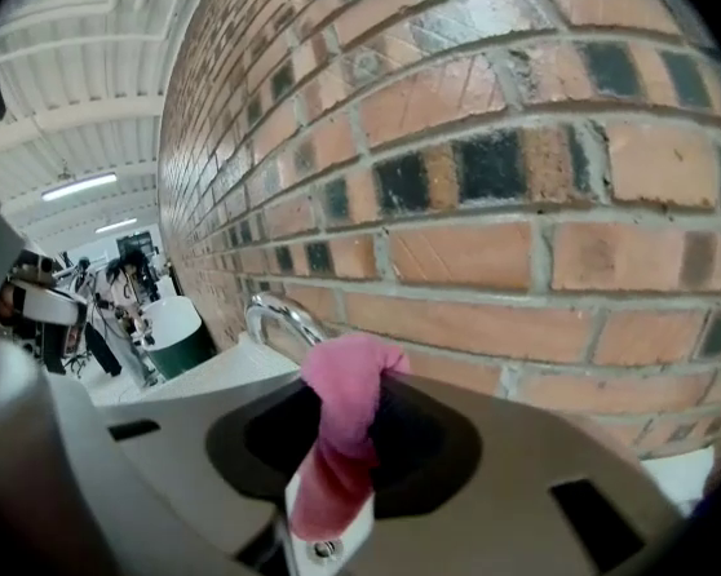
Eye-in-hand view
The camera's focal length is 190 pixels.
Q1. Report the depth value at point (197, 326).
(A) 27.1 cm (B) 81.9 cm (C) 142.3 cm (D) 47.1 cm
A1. C

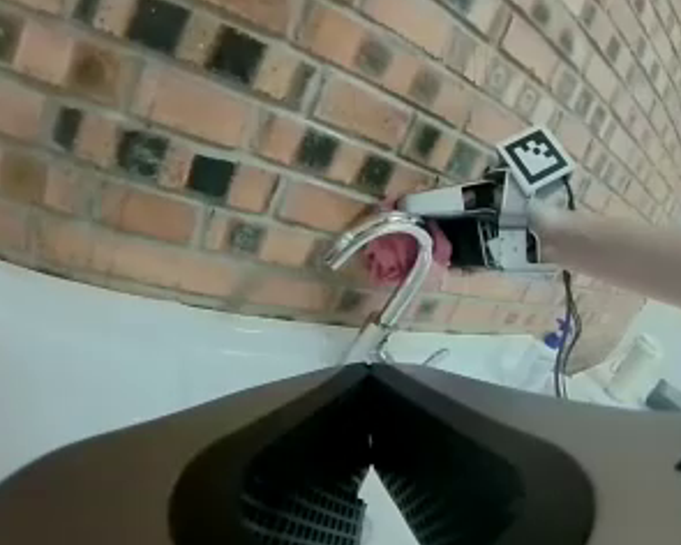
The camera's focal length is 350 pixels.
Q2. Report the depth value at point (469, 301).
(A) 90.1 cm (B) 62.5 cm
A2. B

